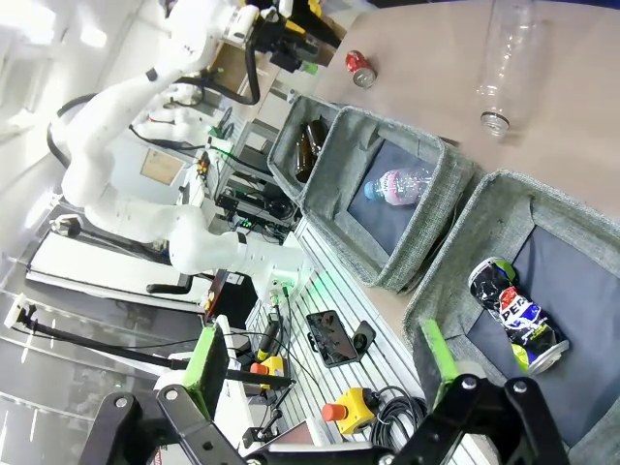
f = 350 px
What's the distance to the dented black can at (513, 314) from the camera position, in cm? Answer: 30.4 cm
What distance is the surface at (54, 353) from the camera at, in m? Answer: 2.579 m
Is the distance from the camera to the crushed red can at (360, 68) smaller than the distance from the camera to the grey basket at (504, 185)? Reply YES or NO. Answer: NO
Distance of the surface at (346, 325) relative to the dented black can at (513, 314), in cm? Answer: 54.6 cm
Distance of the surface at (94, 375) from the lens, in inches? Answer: 106.3 in
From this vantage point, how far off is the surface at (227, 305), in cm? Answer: 230.3 cm
